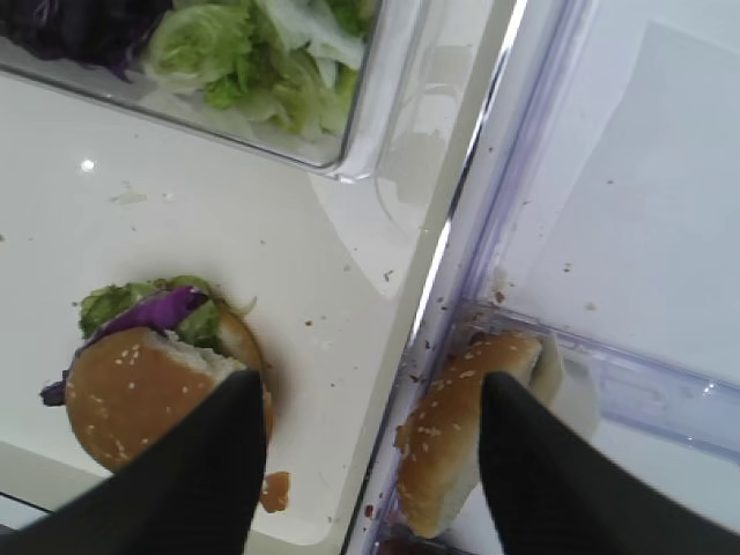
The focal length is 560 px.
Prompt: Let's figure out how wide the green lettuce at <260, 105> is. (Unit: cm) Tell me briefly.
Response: Just about 1.8 centimeters.

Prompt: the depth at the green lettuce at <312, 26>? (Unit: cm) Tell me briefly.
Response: The camera is 20.5 centimeters from the green lettuce at <312, 26>.

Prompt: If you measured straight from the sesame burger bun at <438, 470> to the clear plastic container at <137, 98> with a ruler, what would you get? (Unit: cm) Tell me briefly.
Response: Around 19.4 centimeters.

